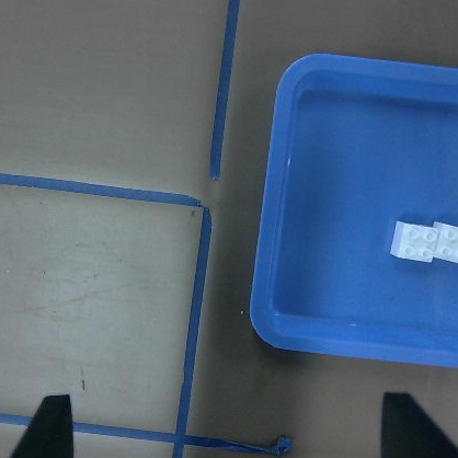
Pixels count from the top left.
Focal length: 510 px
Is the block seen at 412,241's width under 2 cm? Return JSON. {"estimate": false}
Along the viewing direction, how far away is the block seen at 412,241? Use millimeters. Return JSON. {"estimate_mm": 466}
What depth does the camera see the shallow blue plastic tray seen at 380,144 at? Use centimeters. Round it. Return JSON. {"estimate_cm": 48}
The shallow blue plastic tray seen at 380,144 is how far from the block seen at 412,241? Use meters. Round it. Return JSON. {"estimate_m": 0.10}
